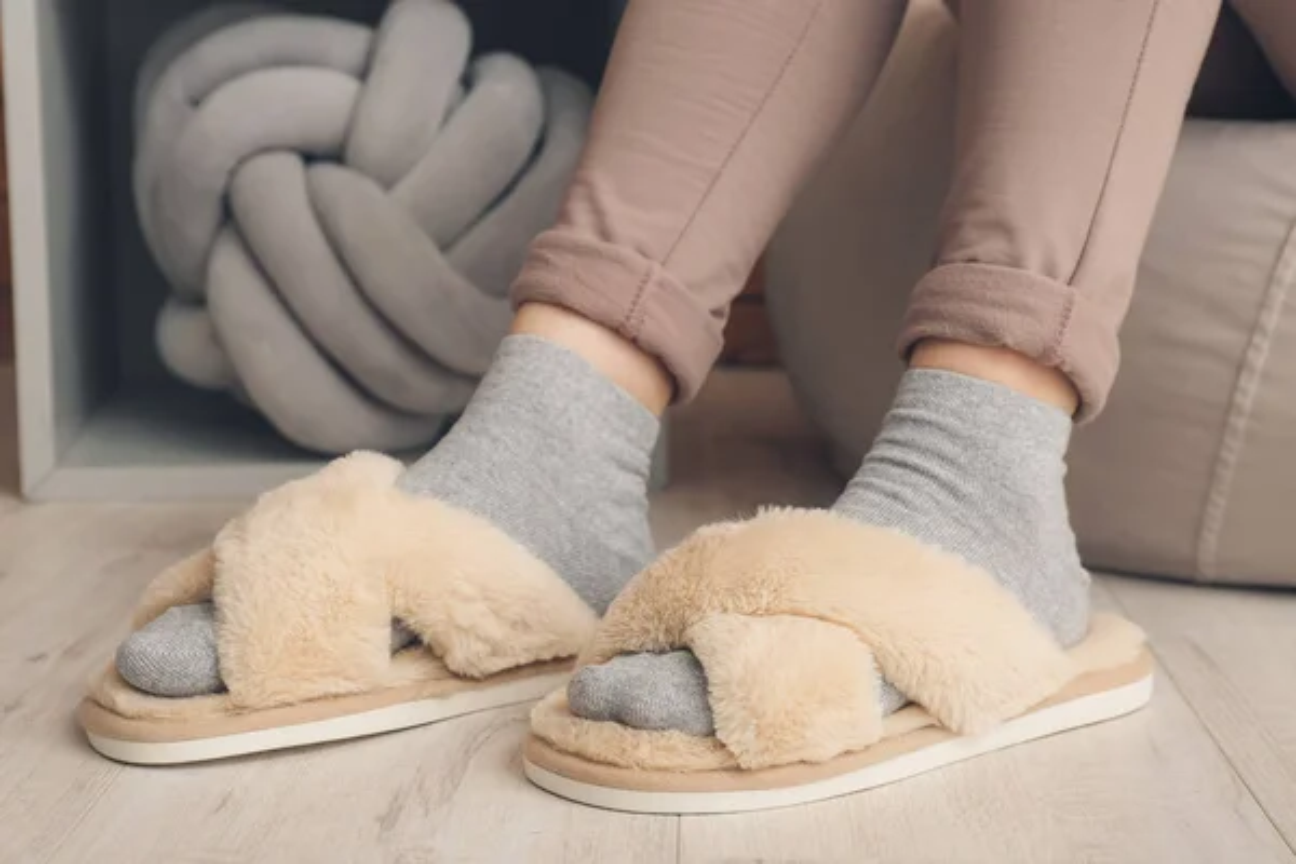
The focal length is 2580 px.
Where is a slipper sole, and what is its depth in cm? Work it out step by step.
Position in the image: (839, 770)
Endpoints: (528, 778), (1150, 696)
Span in pixels = sqrt((1150 - 528)**2 + (778 - 696)**2) = 627 px
Actual span ~ 24.1 cm
Depth = focal length * actual span / span in pixels = 2580 * 24.1 / 627 = 99.2 cm
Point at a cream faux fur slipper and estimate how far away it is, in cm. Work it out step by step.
Position in the image: (828, 670)
Endpoints: (534, 709), (1143, 640)
Span in pixels = sqrt((1143 - 534)**2 + (709 - 640)**2) = 613 px
Actual span ~ 23.8 cm
Depth = focal length * actual span / span in pixels = 2580 * 23.8 / 613 = 100.2 cm
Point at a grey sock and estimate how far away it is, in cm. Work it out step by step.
Position in the image: (506, 478)
Endpoints: (122, 672), (653, 417)
Span in pixels = sqrt((653 - 122)**2 + (672 - 417)**2) = 589 px
Actual span ~ 24.9 cm
Depth = focal length * actual span / span in pixels = 2580 * 24.9 / 589 = 109.1 cm
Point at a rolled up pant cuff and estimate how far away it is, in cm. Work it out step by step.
Position in the image: (1018, 322)
Endpoints: (916, 288), (1119, 359)
Span in pixels = sqrt((1119 - 916)**2 + (359 - 288)**2) = 215 px
Actual span ~ 8.7 cm
Depth = focal length * actual span / span in pixels = 2580 * 8.7 / 215 = 104.4 cm
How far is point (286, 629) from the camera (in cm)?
101.2
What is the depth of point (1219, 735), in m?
1.072
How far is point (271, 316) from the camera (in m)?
1.440
